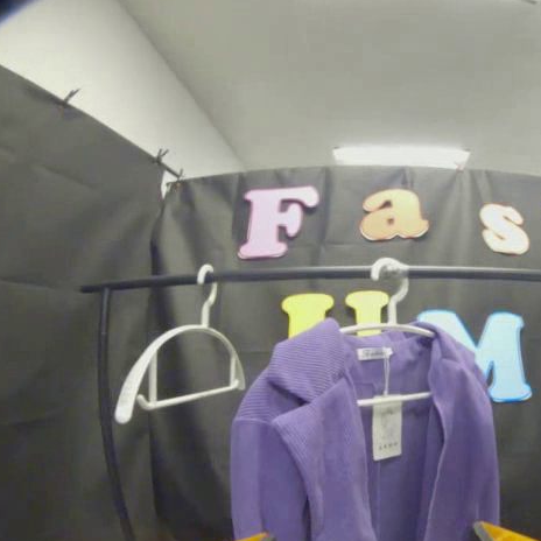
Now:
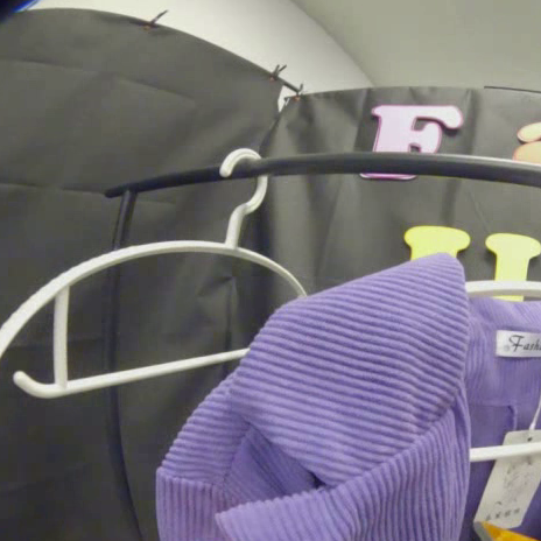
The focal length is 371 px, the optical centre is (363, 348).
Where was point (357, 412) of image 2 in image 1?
[314, 377]
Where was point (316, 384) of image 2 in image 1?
[298, 369]
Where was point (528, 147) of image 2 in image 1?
[372, 216]
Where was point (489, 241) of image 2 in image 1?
[348, 300]
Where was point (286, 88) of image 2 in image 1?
[167, 173]
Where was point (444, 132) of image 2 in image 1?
[305, 211]
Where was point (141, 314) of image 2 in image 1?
[78, 389]
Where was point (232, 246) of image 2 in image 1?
[207, 327]
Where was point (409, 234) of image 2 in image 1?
[286, 303]
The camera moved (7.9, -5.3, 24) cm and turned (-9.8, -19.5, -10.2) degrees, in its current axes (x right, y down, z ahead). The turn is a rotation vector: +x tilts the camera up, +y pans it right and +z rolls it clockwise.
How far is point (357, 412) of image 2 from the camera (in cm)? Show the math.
Match in image 1: (314, 377)
Lens distortion: too large to triangulate
Depth by eye ≈ 12.4 cm
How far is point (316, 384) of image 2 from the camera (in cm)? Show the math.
Match in image 1: (298, 369)
Lens distortion: small
With the camera's turn undone = (298, 369) rotated by (9.8, 19.5, 10.2) degrees = (428, 305)
Shift in x = 428 − 316 = 112 px
Pixels from centre = 428 − 363 = 65 px
Depth = (focal length × move right − pixels from centre × move ahead) ÷ shift = (371 × 7.9 − 65 × 24) ÷ 112 = (2930.9 − 1560) ÷ 112 = 1370.9 ÷ 112 = 12.2 cm
